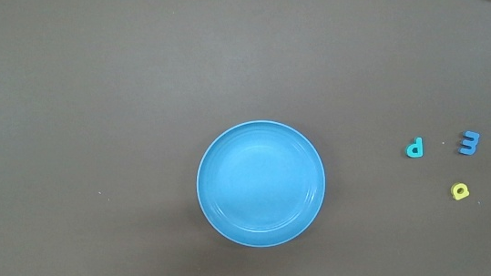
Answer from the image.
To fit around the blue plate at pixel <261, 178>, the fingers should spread 197 millimetres.
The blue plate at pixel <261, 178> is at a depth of 560 millimetres.
